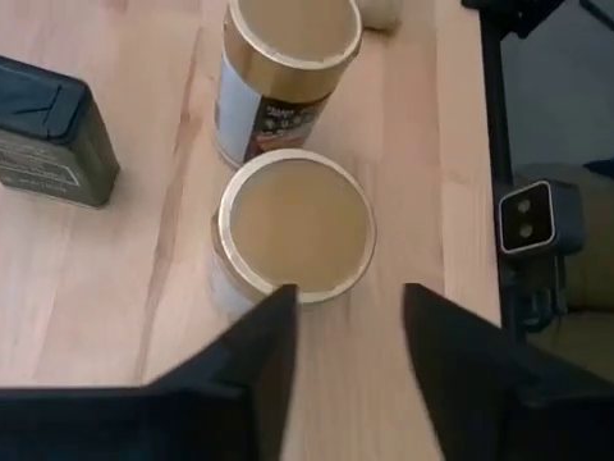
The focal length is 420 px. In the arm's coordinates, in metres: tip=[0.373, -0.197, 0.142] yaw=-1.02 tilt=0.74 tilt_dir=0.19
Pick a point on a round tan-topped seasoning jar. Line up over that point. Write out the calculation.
Round tan-topped seasoning jar: at (293, 222)
Spot straight below the gripper: (248, 347)
Offset right in the image ≈ -0.005 m (measured parallel to the ground, though from here the point appears right of the landing spot)
Offset up in the image ≈ 0.036 m
Image right, in the arm's axes = (cos(yaw), sin(yaw)) = (cos(-1.02), sin(-1.02)) = (0.523, -0.852)
Image up, in the arm's axes = (-sin(yaw), cos(yaw)) = (0.852, 0.523)
Move = offset right × image right + offset up × image up = -0.005 × (0.523, -0.852) + 0.036 × (0.852, 0.523) = (0.028, 0.023) m
New position = tip + move = (0.373, -0.197) + (0.028, 0.023) = (0.401, -0.174) m
Distance to move = √(0.028² + 0.023²) = 0.036 m
Lined up before the move (within 0.02 m)? 0.036 ≥ 0.02, so no
